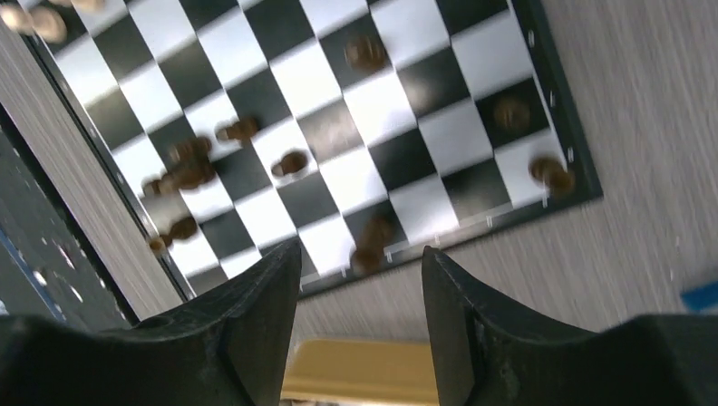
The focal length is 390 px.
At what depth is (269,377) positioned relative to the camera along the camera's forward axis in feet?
0.342

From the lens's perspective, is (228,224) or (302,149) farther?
(228,224)

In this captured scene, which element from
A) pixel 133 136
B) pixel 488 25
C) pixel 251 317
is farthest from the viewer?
pixel 133 136

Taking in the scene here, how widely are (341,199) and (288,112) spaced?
5.9 cm

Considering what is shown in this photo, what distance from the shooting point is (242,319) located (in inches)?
3.19

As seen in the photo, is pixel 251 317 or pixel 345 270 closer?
pixel 251 317

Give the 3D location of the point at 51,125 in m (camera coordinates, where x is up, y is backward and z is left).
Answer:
(0.055, -0.282, 0.220)

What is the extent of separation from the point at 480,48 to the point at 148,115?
0.658 feet

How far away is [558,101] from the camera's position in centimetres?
20.0

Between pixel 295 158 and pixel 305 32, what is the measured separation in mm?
69

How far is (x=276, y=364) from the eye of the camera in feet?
0.366

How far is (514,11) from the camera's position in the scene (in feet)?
0.631

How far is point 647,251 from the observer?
8.95 inches

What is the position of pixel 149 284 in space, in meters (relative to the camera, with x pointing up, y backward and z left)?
(-0.063, -0.306, 0.164)

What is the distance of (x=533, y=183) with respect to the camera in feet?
0.700

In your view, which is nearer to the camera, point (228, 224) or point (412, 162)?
point (412, 162)

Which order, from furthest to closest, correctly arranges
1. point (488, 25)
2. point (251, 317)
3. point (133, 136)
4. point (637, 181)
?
point (133, 136) > point (637, 181) > point (488, 25) > point (251, 317)

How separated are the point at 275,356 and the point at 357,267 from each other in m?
0.086

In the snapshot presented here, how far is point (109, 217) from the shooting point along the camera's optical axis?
29.5cm

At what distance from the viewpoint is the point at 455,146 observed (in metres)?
0.216

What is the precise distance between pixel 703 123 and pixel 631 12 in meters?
0.071

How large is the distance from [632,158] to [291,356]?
0.261 m

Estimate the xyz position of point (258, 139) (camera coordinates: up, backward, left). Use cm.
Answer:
(3.8, -23.6, 6.0)
